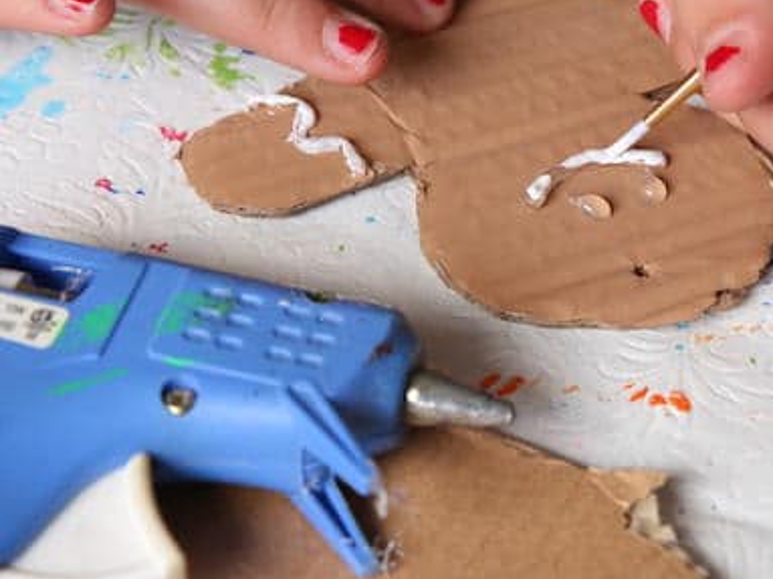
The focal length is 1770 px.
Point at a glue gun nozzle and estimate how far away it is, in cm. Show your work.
Position in the image: (453, 404)
Edges: (404, 394), (513, 416)
Size in the image = √((513 − 404)² + (416 − 394)²) = 111 px
Physical size ≈ 2.4 cm
Distance from the camera = focal length × physical size / size in the image = 1770 × 2.4 / 111 = 38.3 cm
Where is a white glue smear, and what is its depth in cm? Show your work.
Position in the image: (596, 158)
Edges: (527, 188), (663, 152)
Size in the image = √((663 − 527)² + (188 − 152)²) = 141 px
Physical size ≈ 3.7 cm
Distance from the camera = focal length × physical size / size in the image = 1770 × 3.7 / 141 = 46.4 cm
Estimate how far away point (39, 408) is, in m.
0.376
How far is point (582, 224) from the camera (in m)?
0.454
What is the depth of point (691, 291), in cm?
44.4
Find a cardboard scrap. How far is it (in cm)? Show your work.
Position in the image: (447, 535)
Edges: (176, 535), (673, 535)
Size in the image = 673 − 176 = 497 px
Physical size ≈ 11.1 cm
Distance from the camera = focal length × physical size / size in the image = 1770 × 11.1 / 497 = 39.5 cm
